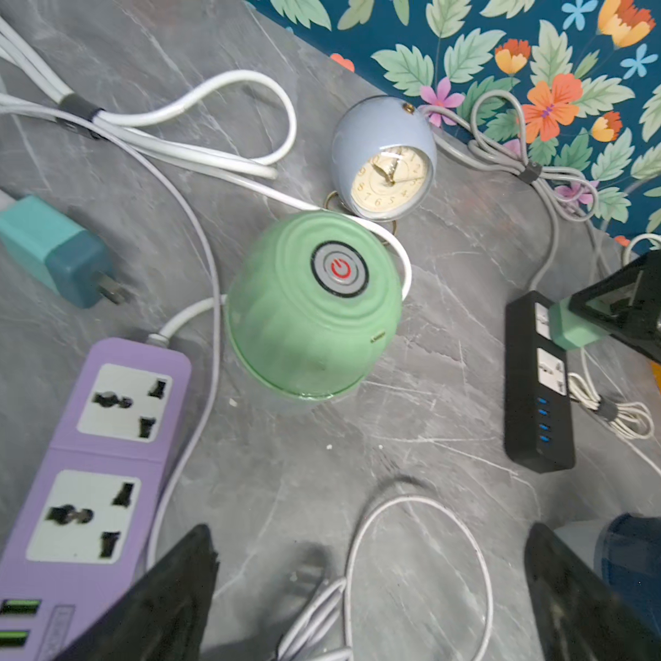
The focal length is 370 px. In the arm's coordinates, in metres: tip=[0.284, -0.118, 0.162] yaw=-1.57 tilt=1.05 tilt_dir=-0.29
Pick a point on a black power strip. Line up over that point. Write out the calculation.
Black power strip: at (538, 389)
Where the gripper would land: (261, 551)
Gap right in the image ~ 0.209 m
Gap up in the image ~ 0.113 m
Image right, in the arm's axes = (cos(yaw), sin(yaw)) = (cos(-1.57), sin(-1.57)) = (0.001, -1.000)
Image up, in the arm's axes = (-sin(yaw), cos(yaw)) = (1.000, 0.001)
Move = gap right * image right + gap up * image up = 0.209 * (0.001, -1.000) + 0.113 * (1.000, 0.001) = (0.113, -0.209) m
New position = tip + move = (0.284, -0.118) + (0.113, -0.209) = (0.397, -0.327) m
Distance to move = sqrt(0.113**2 + (-0.209)**2) = 0.238 m
Lined up before the move (within 0.02 m)? 0.238 >= 0.02, so no
